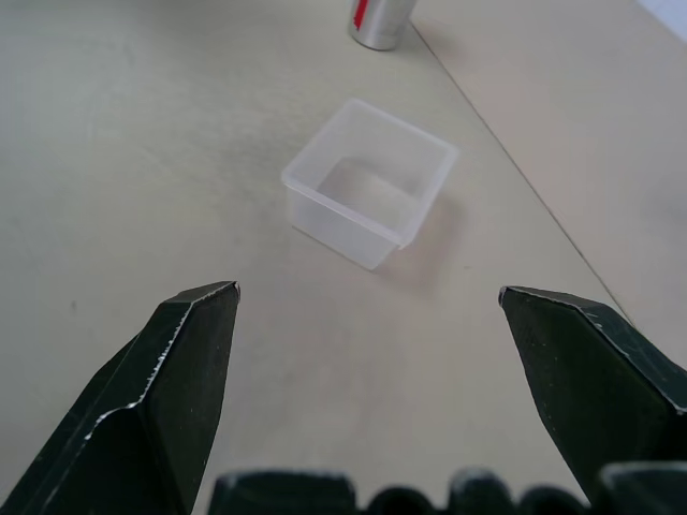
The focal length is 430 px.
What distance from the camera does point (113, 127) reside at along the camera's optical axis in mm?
267

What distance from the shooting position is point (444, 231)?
282 mm

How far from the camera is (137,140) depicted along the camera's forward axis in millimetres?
267

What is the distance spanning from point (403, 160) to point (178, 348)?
24.7 centimetres

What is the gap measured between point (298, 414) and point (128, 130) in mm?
207

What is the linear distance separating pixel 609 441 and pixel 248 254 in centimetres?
20.0

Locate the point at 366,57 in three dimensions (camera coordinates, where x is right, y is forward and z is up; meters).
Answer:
(0.025, 0.371, 0.177)

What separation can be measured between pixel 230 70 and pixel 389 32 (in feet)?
0.477

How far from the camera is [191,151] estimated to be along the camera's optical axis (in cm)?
27.1

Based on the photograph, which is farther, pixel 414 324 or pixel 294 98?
pixel 294 98

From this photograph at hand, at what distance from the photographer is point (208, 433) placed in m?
0.079

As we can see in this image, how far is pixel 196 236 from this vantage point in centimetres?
23.9

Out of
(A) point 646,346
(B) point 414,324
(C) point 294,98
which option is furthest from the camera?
(C) point 294,98

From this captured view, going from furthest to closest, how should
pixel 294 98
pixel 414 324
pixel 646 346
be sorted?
pixel 294 98 → pixel 414 324 → pixel 646 346

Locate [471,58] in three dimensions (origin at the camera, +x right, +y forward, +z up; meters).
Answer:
(0.130, 0.408, 0.194)

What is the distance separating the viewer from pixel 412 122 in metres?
0.337

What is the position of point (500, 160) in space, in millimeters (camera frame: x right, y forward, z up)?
(129, 335, 78)

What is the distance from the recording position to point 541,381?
85 mm

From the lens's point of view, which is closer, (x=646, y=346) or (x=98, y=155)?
(x=646, y=346)

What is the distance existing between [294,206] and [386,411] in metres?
0.119

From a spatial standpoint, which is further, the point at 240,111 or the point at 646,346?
the point at 240,111

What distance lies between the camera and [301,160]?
250 millimetres
